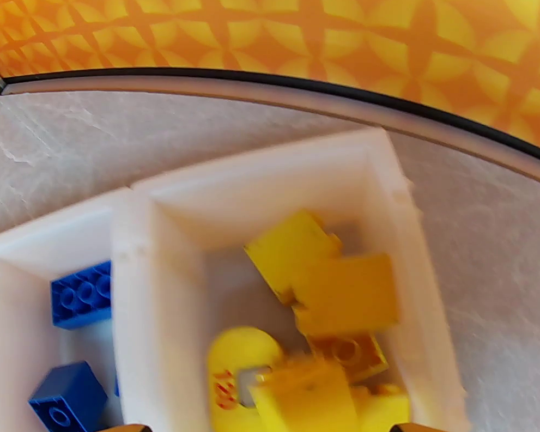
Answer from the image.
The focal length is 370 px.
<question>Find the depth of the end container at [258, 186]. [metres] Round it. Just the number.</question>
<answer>0.17</answer>
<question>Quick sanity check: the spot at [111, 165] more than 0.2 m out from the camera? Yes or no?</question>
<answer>Yes</answer>
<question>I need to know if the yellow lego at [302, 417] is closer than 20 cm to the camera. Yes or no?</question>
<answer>Yes</answer>
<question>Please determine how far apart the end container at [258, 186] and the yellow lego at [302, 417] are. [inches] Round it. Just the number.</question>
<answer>4</answer>
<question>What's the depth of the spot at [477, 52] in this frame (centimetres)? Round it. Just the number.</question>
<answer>19</answer>
